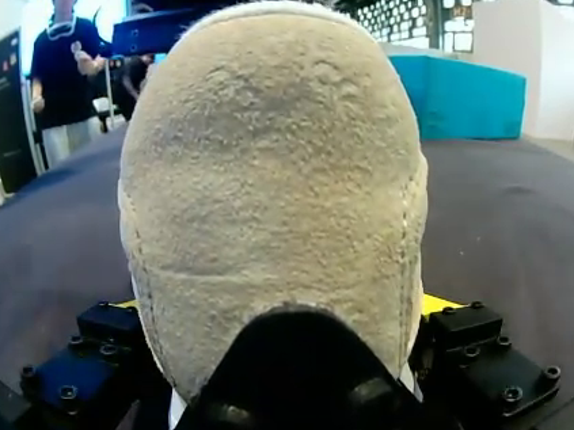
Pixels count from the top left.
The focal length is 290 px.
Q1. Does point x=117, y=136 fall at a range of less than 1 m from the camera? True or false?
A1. True.

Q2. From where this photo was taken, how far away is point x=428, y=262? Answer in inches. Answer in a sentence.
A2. Measured from the camera, point x=428, y=262 is 6 in away.

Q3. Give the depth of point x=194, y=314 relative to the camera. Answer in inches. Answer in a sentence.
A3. The depth of point x=194, y=314 is 2 in.

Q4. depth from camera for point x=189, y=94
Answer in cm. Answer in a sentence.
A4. The estimated depth of point x=189, y=94 from the camera is 5 cm.

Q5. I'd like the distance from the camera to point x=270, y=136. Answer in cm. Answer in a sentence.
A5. Point x=270, y=136 appears at a camera distance of 5 cm.

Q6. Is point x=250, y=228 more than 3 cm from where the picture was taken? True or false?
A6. True.

